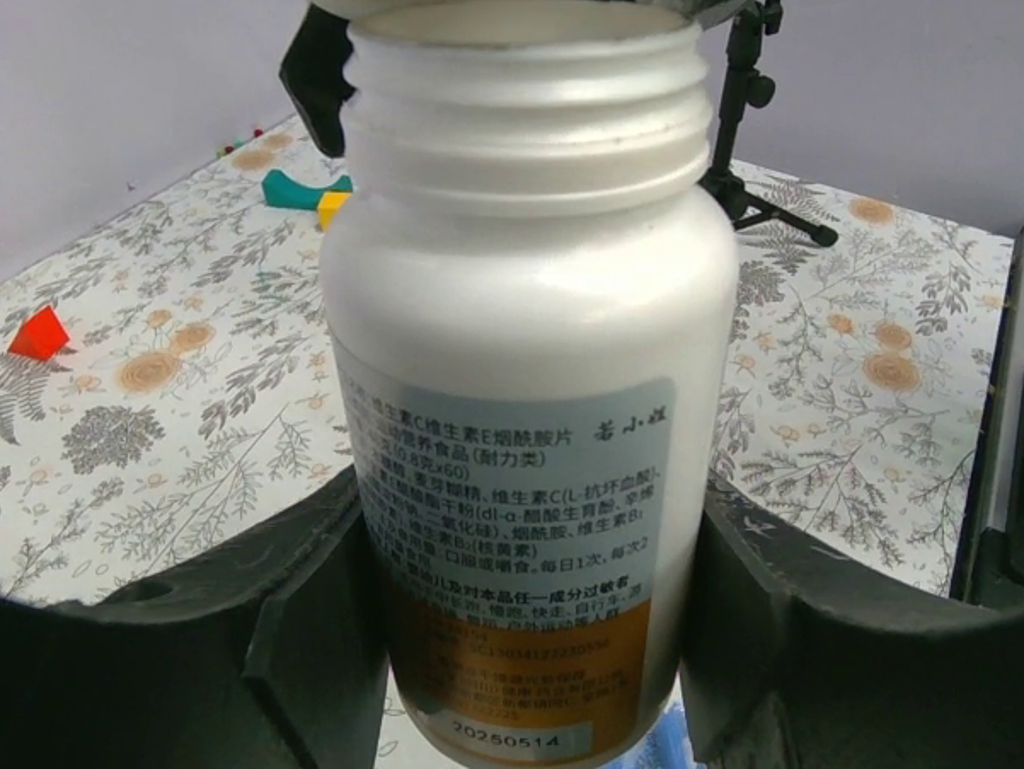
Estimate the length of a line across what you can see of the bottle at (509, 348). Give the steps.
Actual span ≈ 4.7 cm
Opposite edges: (337, 373), (733, 316)
Span in pixels = √((733 − 337)² + (373 − 316)²) = 400 px
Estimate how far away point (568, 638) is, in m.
0.096
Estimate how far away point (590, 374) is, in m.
0.076
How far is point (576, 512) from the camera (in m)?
0.086
